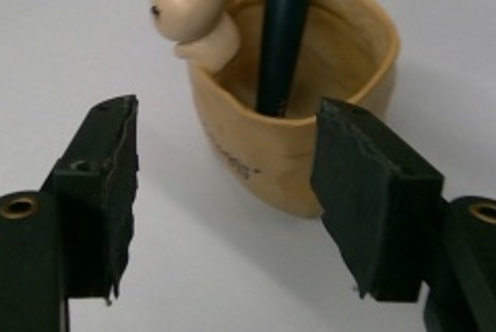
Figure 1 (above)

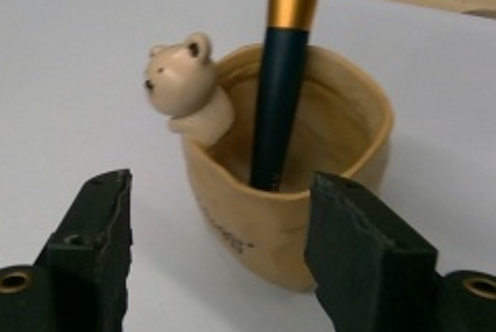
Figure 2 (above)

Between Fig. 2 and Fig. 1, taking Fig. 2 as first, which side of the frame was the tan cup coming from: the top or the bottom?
the bottom
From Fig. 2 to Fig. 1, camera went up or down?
down
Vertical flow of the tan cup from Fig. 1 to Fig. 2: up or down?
down
